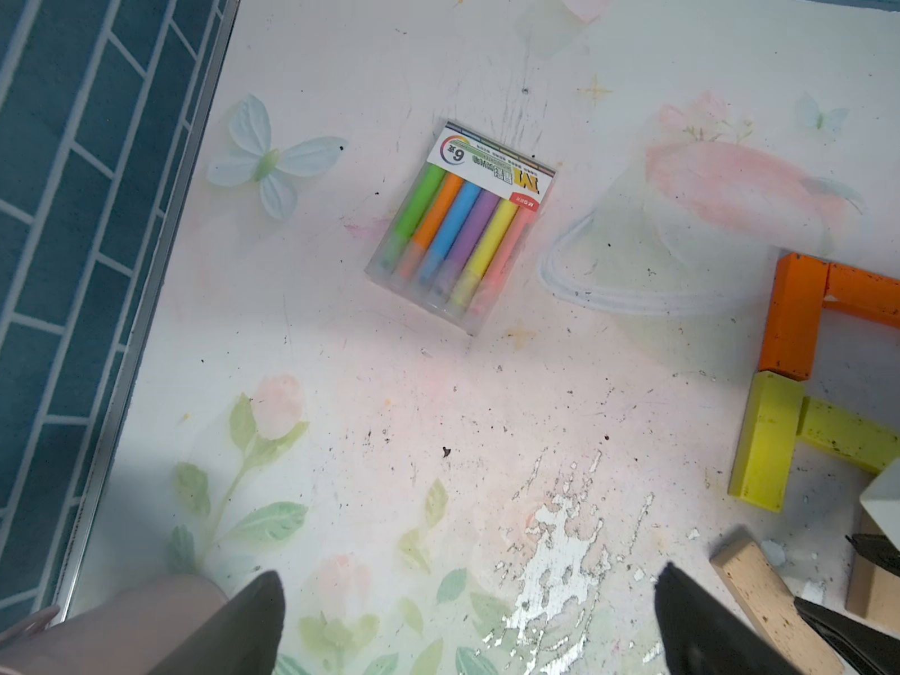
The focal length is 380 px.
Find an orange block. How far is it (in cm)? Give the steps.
Position in the image: (887, 301)
Opposite edges: (881, 323), (893, 279)
Apparent size = sqrt((893 - 881)^2 + (323 - 279)^2) = 46 px
Physical size ≈ 3.3 cm
Distance from the camera = focal length * physical size / apparent size = 380 * 3.3 / 46 = 27.3 cm
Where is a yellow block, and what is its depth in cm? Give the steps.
Position in the image: (771, 418)
Opposite edges: (753, 504), (782, 376)
Apparent size = sqrt((782 - 753)^2 + (504 - 376)^2) = 131 px
Physical size ≈ 9.0 cm
Distance from the camera = focal length * physical size / apparent size = 380 * 9.0 / 131 = 26.1 cm
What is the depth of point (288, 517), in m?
0.280
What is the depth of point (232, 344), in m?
0.305
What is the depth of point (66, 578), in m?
0.292
